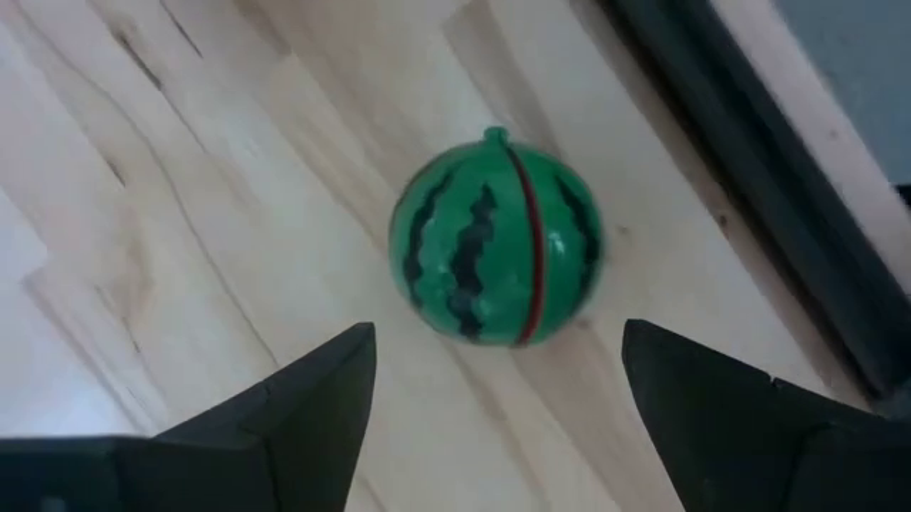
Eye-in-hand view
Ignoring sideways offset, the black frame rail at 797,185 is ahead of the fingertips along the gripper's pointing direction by 4.9 centimetres.
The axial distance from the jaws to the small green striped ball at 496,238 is 1.9 centimetres.
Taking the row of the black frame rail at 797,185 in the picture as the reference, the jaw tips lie below it.
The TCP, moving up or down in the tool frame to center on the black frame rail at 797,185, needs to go 2.6 centimetres up.
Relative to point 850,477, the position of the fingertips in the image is higher.
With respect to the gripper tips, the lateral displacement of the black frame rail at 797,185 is 9.7 centimetres right.
